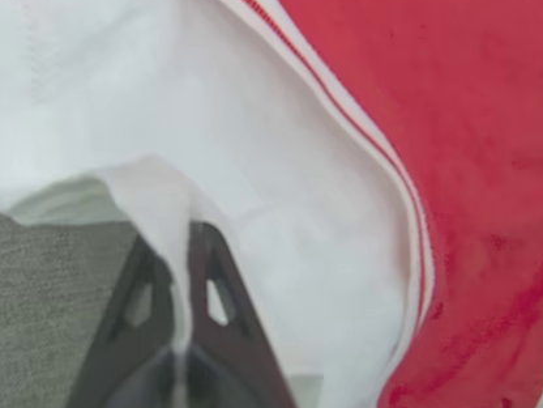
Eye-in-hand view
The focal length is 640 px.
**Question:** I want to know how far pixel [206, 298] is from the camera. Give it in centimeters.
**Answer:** Its depth is about 8.6 cm.

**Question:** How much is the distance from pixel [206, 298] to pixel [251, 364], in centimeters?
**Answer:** Straight line: 1.3 cm.

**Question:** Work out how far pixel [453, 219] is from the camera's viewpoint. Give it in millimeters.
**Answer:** Roughly 186 mm.

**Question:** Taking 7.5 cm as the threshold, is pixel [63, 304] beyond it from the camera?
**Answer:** yes

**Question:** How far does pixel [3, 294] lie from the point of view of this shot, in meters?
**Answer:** Looks like 0.141 m.

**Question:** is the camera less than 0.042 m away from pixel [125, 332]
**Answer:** no

